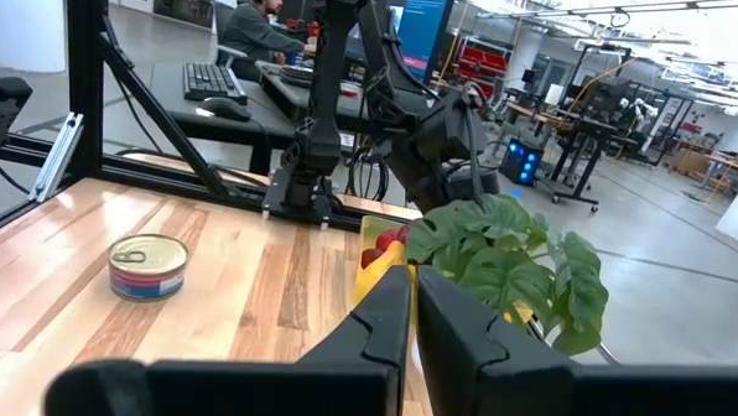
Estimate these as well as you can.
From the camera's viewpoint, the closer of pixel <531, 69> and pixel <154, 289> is pixel <154, 289>.
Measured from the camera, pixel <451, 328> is 0.07 meters away.
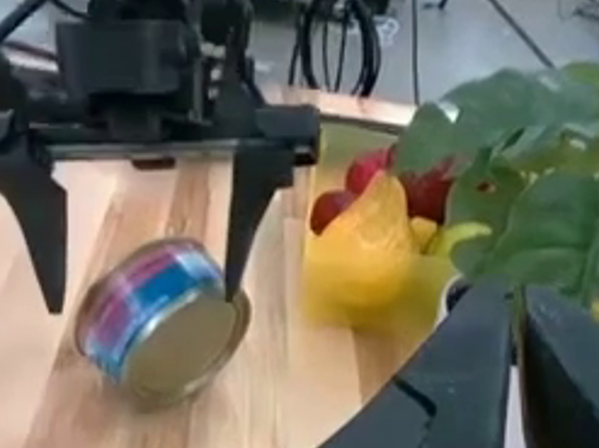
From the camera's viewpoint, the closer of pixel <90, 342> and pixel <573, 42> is pixel <90, 342>.
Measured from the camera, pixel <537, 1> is 5.22 meters away.
